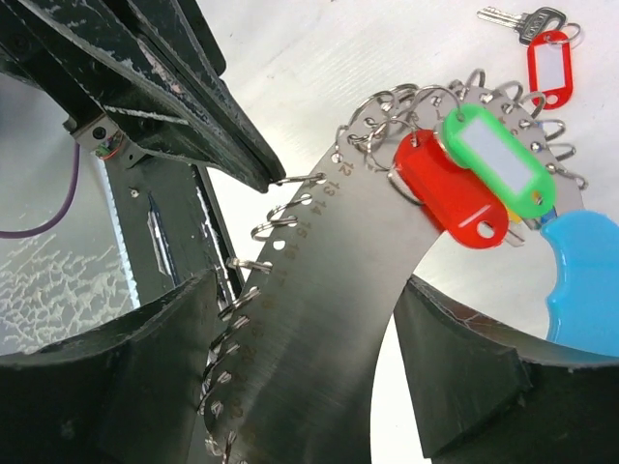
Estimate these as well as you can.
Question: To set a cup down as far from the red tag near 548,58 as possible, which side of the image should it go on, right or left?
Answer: left

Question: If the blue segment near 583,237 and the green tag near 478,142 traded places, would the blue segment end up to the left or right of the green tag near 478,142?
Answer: left

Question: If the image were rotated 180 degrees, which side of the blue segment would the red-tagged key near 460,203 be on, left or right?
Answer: right

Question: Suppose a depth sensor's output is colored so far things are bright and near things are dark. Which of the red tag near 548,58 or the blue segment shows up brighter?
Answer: the red tag

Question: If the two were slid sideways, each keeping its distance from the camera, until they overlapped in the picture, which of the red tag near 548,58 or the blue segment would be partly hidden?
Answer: the red tag

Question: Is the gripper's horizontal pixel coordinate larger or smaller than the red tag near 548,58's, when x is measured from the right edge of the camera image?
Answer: larger

